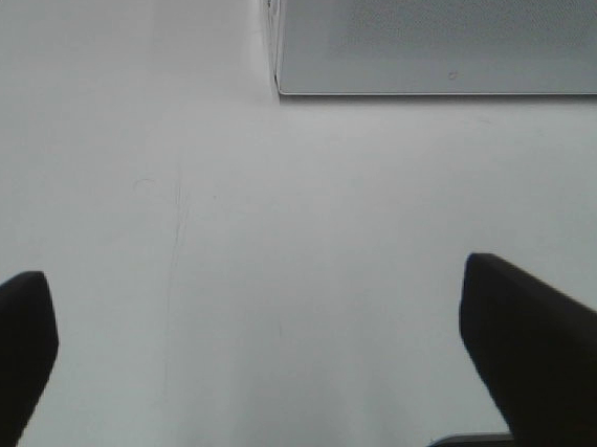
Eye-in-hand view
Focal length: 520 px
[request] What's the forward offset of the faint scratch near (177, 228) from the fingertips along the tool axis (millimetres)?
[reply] 289 millimetres
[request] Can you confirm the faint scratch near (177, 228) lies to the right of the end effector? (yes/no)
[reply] no
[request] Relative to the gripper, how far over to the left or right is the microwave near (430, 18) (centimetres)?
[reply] right 16.2 centimetres
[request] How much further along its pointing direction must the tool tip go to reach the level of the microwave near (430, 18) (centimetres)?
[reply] 39.2 centimetres
